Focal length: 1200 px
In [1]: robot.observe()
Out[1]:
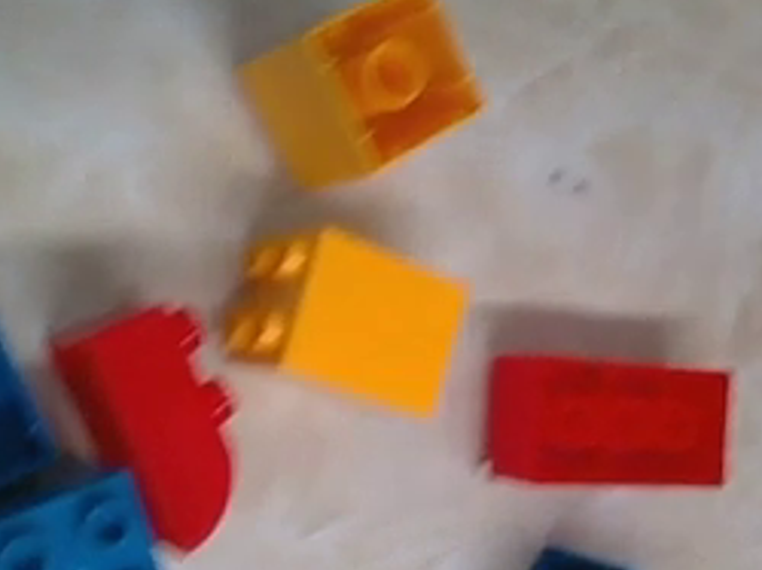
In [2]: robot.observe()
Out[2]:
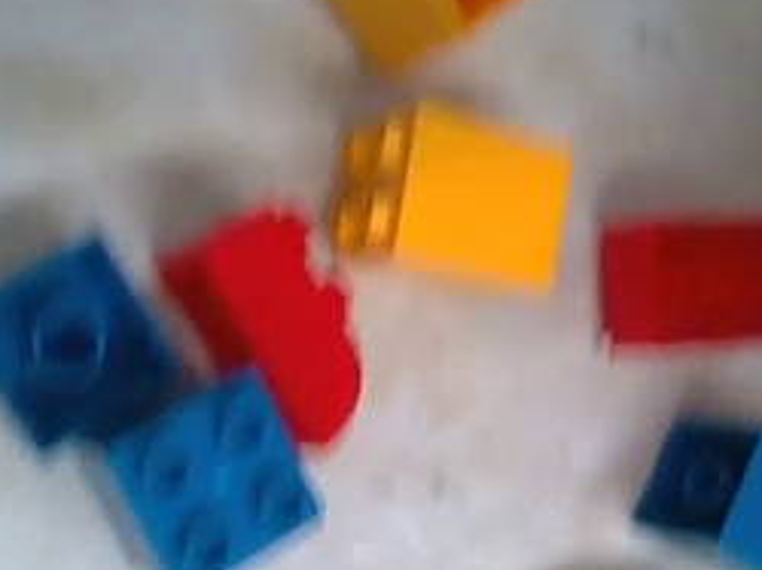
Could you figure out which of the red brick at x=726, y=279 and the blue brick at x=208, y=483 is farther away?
the red brick
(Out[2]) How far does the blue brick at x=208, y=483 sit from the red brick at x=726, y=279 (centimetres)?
14.2 cm
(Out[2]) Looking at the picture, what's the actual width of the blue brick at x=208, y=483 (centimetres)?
3.3 cm
